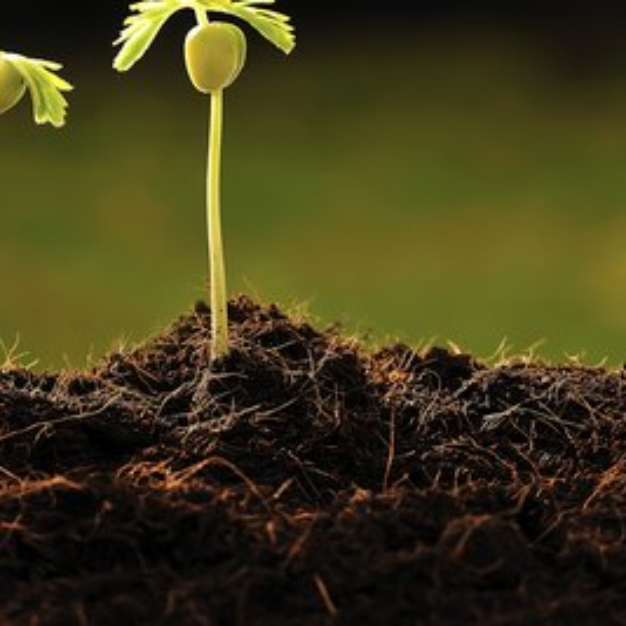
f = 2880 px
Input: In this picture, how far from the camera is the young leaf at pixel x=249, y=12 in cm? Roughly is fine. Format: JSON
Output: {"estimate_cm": 49}
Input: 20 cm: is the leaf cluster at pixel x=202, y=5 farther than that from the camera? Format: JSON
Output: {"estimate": true}
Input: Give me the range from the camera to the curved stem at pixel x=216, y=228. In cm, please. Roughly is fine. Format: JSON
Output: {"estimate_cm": 49}
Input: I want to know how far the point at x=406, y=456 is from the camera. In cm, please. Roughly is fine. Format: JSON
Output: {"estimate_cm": 48}
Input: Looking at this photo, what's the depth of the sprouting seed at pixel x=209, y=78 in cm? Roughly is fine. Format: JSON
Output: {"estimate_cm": 49}
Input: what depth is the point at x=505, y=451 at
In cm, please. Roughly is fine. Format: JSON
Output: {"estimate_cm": 49}
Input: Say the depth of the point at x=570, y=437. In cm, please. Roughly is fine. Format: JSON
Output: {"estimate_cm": 49}
